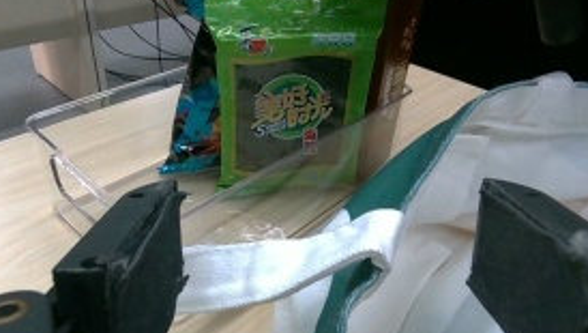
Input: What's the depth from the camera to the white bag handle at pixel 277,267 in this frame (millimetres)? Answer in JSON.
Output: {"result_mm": 161}
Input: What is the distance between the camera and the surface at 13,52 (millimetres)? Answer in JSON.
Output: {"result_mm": 2160}
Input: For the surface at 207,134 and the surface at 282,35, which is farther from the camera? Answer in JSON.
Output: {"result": "surface at 207,134"}
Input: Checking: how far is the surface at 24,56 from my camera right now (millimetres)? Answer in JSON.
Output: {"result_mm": 2139}
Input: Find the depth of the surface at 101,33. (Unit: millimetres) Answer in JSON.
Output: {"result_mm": 2103}
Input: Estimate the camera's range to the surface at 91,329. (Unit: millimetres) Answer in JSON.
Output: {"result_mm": 67}
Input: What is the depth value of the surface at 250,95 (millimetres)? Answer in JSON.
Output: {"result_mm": 321}
